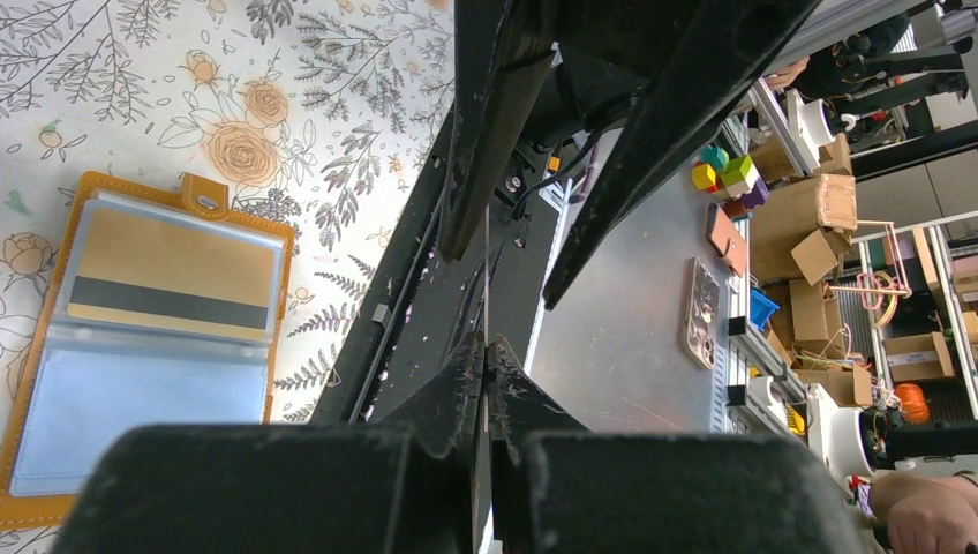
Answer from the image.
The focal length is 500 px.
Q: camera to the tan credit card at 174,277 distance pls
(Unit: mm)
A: 247 mm.
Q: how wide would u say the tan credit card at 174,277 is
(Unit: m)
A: 0.053 m.
